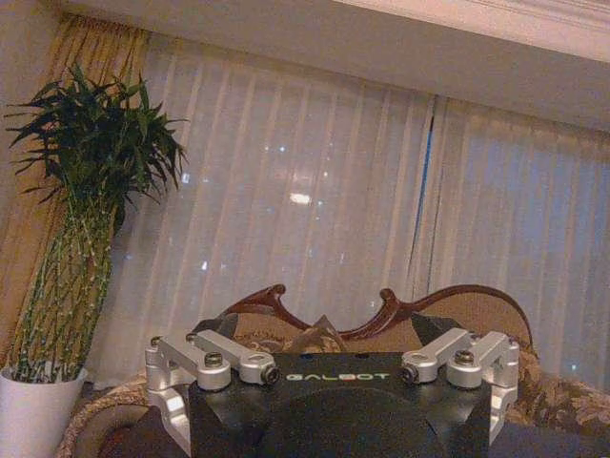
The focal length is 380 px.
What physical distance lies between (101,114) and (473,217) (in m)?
2.394

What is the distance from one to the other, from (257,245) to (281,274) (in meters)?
0.253

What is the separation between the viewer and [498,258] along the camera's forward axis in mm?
2691

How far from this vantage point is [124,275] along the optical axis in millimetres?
2469

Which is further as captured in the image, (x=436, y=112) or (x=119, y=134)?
(x=436, y=112)

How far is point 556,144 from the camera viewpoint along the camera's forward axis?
2.823 m

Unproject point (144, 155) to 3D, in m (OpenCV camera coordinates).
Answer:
(-0.766, -0.373, 1.773)

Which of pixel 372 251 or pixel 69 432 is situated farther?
pixel 372 251

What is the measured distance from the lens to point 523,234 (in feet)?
8.934

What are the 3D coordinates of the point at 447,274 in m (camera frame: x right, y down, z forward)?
(1.000, 0.286, 2.660)

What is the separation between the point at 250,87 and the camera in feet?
8.663

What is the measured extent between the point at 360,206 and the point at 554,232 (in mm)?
1458

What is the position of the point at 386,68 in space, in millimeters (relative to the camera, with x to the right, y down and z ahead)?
(500, -1035, 2340)

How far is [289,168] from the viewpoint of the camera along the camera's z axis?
261.1 centimetres

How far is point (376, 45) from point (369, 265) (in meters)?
1.375

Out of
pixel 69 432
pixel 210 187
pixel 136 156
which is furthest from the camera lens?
pixel 210 187

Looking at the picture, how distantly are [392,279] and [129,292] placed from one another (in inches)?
69.64

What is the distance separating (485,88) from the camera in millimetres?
2341

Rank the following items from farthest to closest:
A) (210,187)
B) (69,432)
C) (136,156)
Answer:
1. (210,187)
2. (136,156)
3. (69,432)

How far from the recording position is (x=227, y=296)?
2529 mm

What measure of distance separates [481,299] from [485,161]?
4.055 ft

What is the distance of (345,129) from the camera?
2661 mm

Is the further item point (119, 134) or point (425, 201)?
point (425, 201)
